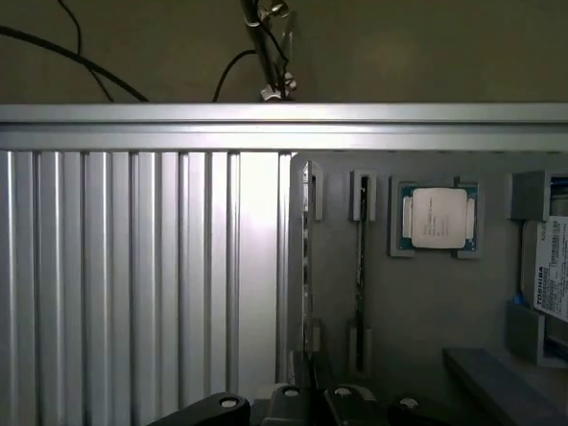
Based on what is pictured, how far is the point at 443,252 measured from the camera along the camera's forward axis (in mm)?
278

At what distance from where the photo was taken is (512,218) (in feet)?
0.90

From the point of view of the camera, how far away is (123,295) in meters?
0.30

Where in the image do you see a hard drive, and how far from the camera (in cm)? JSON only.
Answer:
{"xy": [560, 276], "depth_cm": 22.7}

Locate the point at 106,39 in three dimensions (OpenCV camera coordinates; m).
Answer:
(-0.551, -0.539, 1.171)

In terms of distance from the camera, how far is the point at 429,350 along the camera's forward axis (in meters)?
0.28

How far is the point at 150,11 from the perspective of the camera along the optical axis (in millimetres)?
1165

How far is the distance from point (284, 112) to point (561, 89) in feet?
3.83

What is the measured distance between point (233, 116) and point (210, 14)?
1.03 meters

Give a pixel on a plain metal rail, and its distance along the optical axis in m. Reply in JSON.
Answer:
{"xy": [262, 122], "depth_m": 0.295}

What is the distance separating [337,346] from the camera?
28.2 centimetres

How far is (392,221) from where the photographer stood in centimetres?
27.1

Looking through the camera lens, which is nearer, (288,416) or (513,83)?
(288,416)

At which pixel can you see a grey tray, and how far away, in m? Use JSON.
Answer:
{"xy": [395, 315], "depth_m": 0.281}

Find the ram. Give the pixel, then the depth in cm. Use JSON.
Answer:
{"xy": [362, 266], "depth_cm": 27.8}

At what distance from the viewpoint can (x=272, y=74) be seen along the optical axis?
26.73 inches

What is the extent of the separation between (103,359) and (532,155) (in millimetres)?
367

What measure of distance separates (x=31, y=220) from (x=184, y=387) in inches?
7.23

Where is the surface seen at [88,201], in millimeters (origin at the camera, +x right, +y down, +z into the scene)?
(-157, -10, 300)

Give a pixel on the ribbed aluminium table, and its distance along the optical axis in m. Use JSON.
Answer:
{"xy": [118, 276], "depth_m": 0.298}

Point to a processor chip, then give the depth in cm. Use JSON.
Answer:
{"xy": [438, 219], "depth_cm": 26.6}

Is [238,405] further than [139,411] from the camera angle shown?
No

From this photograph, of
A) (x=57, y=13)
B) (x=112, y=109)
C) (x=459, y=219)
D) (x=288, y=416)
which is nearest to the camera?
(x=288, y=416)
